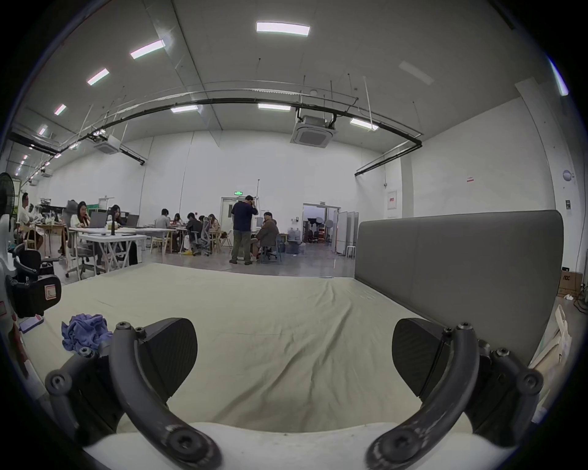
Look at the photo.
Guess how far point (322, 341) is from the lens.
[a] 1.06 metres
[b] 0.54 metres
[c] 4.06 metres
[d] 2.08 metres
[b] 0.54 metres
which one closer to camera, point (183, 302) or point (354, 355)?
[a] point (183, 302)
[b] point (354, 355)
[b] point (354, 355)
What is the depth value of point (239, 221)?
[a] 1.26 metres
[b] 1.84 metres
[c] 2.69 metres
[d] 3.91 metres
[d] 3.91 metres
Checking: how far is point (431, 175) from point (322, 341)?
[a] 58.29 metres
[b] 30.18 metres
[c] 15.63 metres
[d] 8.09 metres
[d] 8.09 metres
